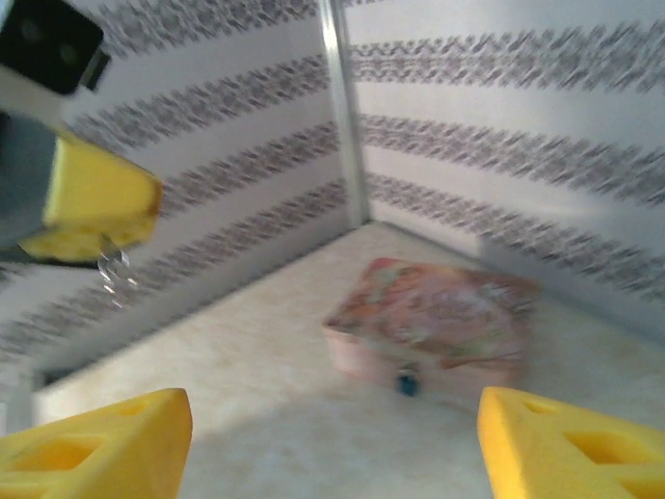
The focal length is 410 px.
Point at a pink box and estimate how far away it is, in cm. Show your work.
Position in the image: (432, 332)
Edges: (337, 309), (525, 350)
Apparent size = √((525 - 337)² + (350 - 309)²) = 192 px
True size ≈ 24.1 cm
Distance from the camera = focal length · true size / apparent size = 410 · 24.1 / 192 = 51.5 cm
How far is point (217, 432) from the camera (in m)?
0.534
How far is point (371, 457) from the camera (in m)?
0.469
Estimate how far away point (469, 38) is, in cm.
61.0
